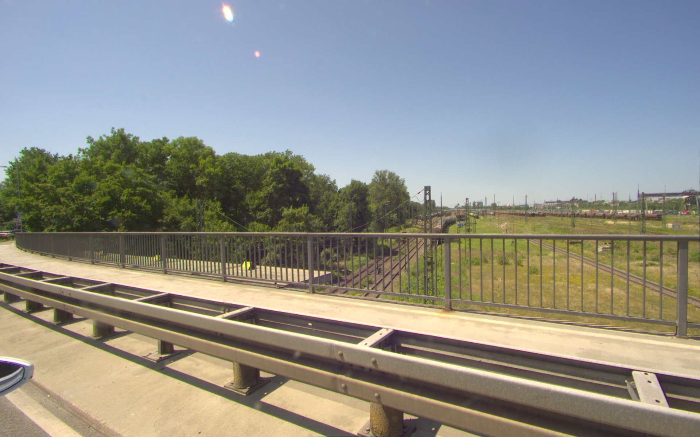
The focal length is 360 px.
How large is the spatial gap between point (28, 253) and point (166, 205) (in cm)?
3237

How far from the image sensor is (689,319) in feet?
97.2

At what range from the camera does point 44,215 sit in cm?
3910

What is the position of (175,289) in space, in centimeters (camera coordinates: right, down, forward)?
(-336, 119, 687)

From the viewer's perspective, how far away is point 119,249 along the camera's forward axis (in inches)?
403

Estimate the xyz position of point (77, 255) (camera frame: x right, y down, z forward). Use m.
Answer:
(-9.63, 1.04, 12.62)

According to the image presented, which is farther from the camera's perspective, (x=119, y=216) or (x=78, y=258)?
(x=119, y=216)

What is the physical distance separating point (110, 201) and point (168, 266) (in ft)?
130

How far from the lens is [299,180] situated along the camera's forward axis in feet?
238

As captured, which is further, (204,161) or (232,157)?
(232,157)

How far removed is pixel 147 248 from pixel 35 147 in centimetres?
6584

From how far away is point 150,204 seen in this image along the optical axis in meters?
50.7

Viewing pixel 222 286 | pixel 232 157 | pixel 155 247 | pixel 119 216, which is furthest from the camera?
pixel 232 157

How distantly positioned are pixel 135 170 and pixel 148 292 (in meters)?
50.5

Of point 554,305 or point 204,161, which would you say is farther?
point 204,161

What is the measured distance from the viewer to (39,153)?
53.6 metres

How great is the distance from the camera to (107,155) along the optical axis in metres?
57.6

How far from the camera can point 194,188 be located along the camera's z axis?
70349 mm

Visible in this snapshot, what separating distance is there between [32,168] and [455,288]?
51.7 metres

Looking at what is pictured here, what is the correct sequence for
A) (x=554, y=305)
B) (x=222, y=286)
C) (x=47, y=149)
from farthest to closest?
(x=47, y=149) → (x=554, y=305) → (x=222, y=286)

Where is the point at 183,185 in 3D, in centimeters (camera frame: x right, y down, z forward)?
(-3416, -787, 7346)

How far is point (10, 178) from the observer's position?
1802 inches

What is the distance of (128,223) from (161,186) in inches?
878
